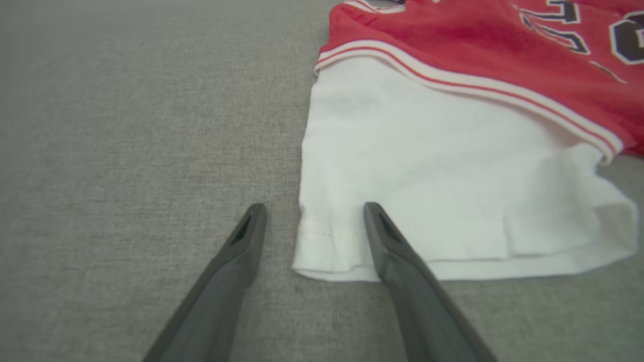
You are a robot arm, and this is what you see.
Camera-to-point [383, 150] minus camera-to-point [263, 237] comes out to 0.023 m.
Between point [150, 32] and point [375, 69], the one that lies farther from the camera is point [150, 32].
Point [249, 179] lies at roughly 0.111 m from the camera.
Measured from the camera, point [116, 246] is 0.095 m away.
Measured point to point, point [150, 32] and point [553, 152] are 0.273 m apart.
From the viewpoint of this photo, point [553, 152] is 0.111 m away.
